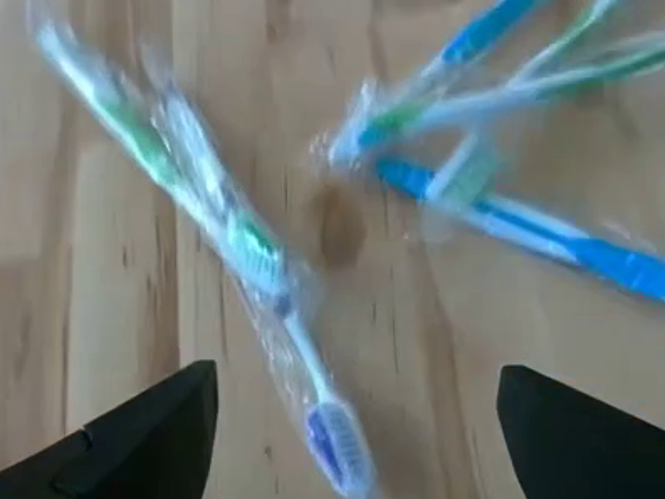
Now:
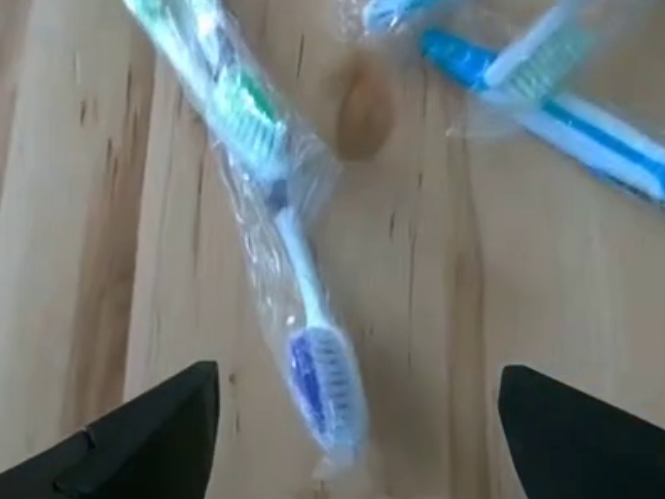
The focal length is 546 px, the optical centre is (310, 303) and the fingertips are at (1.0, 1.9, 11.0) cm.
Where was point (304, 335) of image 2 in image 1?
[317, 409]
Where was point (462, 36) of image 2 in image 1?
[407, 162]
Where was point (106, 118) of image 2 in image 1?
[143, 261]
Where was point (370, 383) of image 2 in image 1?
[373, 443]
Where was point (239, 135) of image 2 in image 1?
[248, 265]
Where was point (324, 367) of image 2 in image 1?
[336, 432]
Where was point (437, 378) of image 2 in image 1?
[427, 433]
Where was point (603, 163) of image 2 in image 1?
[529, 243]
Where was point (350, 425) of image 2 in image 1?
[361, 476]
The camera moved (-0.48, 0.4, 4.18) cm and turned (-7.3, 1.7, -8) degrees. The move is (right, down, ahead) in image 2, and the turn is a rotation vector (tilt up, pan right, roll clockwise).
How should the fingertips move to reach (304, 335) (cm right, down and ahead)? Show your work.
Same point in image 1: (317, 409)
Lens distortion: small, but the shift is too small to rely on once the turn is undone
Estimated depth ~ 13.0 cm
Right of the camera = (x - centre x) * depth / focal length = (304 - 310) * 13.0 / 546 = -0.1 cm
Down from the camera = (y - centre y) * depth / focal length = (335 - 303) * 13.0 / 546 = 0.8 cm
Offset = (right, down, depth) - fingertips = (-0.1, 0.8, 13.0) - (1.0, 1.9, 11.0) = (-1.1, -1.1, 2.0) cm
Would the fingertips close on that exact spot? no
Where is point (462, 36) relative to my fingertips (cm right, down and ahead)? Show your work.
Same point in image 1: (407, 162)
Lens distortion: small
Without the rotation = (407, 162) rotated by (7.3, -1.7, 8) degrees = (418, 101)
Parallax in y = 101 - 36 = 65 px
Pixels from centre = 101 - 303 = -202 px
Depth = (focal length * move down - pixels from centre * move ahead) / parallax = (546 * 0.4 - (-202) * 4.18) / 65 = (218.4 - (-844.36)) / 65 = 1062.76 / 65 = 16.4 cm
Right of the camera = (x - centre x) * depth / focal length = (462 - 310) * 16.4 / 546 = 4.6 cm
Down from the camera = (y - centre y) * depth / focal length = (36 - 303) * 16.4 / 546 = -8.0 cm
Offset = (right, down, depth) - fingertips = (4.6, -8.0, 16.4) - (1.0, 1.9, 11.0) = (3.6, -9.9, 5.4) cm
Would the fingertips close on that exact spot? no
